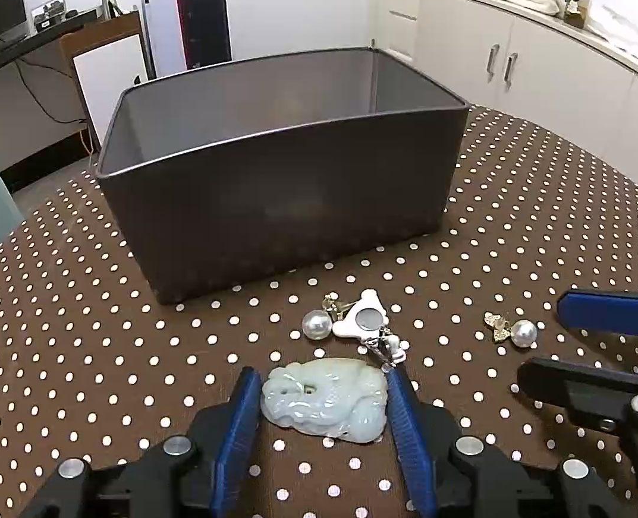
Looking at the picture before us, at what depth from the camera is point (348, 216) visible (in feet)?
0.487

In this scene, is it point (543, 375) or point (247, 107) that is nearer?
point (543, 375)

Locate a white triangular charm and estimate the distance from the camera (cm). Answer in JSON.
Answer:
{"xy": [363, 321], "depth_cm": 13.5}

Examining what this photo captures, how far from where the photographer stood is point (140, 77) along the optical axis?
1.146 m

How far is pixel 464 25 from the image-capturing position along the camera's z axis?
899 mm

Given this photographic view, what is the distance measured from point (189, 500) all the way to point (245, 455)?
2.8cm

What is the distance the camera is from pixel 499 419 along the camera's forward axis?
111 mm

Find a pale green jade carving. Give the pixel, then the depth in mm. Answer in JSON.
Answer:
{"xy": [324, 401], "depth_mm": 112}

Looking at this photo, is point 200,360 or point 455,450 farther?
point 200,360

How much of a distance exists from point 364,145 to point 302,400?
0.293 feet

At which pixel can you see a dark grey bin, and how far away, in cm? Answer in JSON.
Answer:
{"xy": [275, 181], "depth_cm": 12.4}

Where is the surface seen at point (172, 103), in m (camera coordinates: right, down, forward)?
(-0.076, -0.083, 0.171)

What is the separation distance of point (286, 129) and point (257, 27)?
211.2 cm

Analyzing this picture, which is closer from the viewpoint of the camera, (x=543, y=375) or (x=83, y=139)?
(x=543, y=375)

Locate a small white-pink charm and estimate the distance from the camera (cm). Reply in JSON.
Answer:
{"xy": [389, 348], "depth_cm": 12.4}

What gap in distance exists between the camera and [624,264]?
6.38 inches

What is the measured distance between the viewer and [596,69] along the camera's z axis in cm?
59.0

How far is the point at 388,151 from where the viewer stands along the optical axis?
0.131m

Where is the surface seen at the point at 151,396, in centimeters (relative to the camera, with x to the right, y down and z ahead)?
(-6.2, 4.9, 11.9)

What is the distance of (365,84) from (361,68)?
0.011 meters

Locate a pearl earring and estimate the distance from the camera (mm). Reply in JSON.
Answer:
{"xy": [316, 325], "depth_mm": 131}

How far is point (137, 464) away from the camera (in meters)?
0.066
